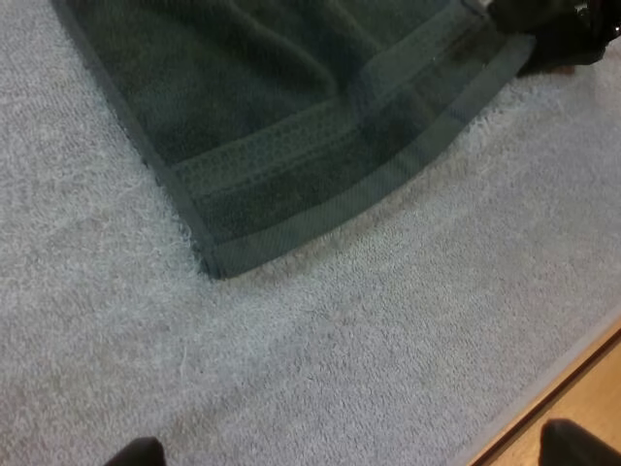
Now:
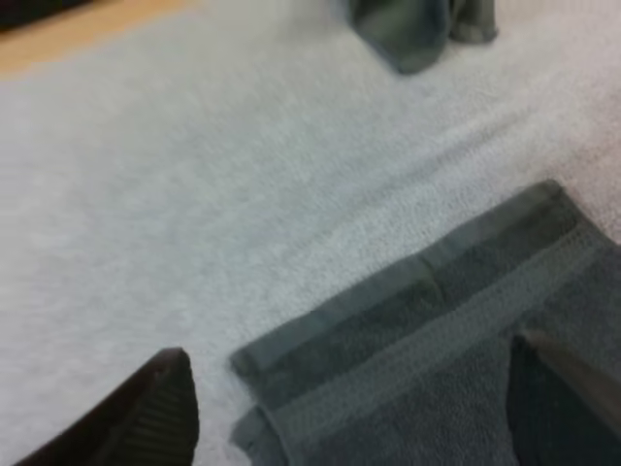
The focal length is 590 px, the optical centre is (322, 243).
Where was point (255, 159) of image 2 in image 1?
out of view
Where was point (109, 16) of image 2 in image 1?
out of view
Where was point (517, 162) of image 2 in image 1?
out of view
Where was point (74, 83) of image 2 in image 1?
out of view
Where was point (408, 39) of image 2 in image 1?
out of view
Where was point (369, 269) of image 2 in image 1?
out of view
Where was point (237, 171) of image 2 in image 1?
out of view
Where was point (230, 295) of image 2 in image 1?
out of view
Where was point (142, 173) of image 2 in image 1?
out of view
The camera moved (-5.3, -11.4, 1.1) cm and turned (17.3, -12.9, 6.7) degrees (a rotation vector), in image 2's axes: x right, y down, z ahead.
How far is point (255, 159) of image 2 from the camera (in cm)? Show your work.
Same point in image 1: out of view, so can't triangulate
Depth ≈ 43.6 cm
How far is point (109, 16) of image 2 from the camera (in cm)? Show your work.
Same point in image 1: out of view, so can't triangulate
Depth ≈ 49.0 cm
